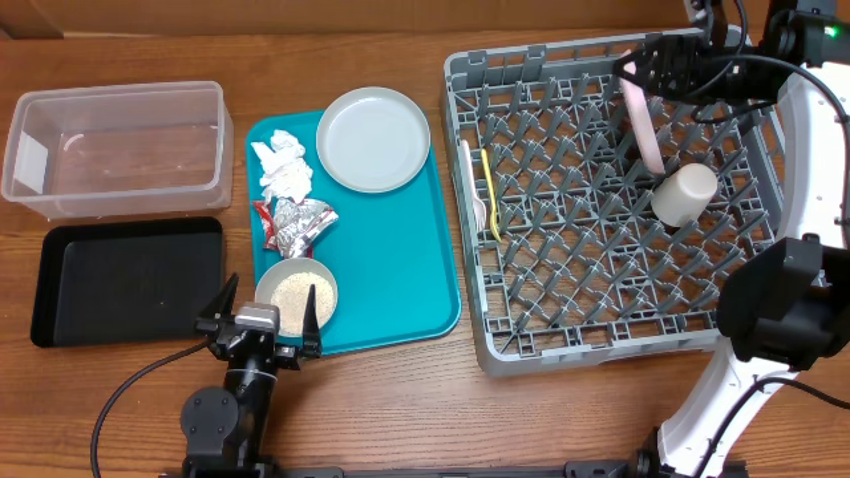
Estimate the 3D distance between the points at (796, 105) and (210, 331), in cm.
64.4
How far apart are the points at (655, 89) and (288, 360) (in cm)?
51.9
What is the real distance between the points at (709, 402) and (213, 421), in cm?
48.9
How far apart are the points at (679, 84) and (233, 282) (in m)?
0.570
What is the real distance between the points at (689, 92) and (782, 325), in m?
0.285
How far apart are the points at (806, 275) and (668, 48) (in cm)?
31.2
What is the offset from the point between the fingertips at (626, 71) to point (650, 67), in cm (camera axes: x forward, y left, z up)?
1.1, -3.4, 0.8
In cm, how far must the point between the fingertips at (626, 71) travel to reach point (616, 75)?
3.9
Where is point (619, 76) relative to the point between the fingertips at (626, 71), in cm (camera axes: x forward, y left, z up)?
-3.3, 1.9, -1.6
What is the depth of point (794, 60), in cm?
55.3
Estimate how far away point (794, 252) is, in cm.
47.5
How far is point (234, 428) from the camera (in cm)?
58.4
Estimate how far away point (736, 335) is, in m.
0.535
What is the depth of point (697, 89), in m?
0.690
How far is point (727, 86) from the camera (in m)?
0.666
